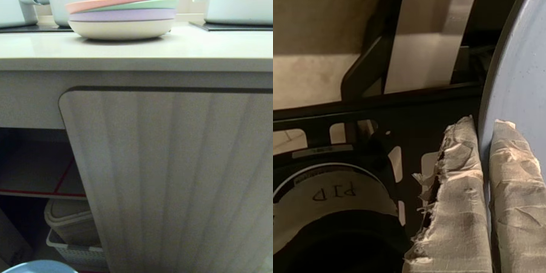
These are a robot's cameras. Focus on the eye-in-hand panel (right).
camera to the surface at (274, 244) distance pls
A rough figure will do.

Around 22 centimetres.

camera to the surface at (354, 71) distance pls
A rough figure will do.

Around 51 centimetres.

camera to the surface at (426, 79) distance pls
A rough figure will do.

Around 51 centimetres.

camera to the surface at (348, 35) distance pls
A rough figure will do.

Around 70 centimetres.

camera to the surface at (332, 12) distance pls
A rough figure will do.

Around 67 centimetres.

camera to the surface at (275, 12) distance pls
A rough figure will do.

Around 65 centimetres.

